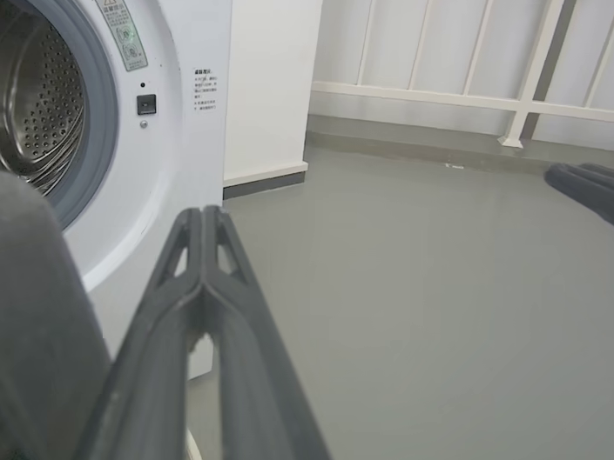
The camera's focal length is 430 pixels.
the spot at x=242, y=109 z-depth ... 116 centimeters
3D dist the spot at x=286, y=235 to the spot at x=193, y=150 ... 66 centimeters
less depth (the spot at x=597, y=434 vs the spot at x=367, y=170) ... the spot at x=597, y=434
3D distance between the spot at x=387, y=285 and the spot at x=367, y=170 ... 61 centimeters
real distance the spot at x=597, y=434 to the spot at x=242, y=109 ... 97 centimeters
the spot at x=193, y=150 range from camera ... 49 centimeters
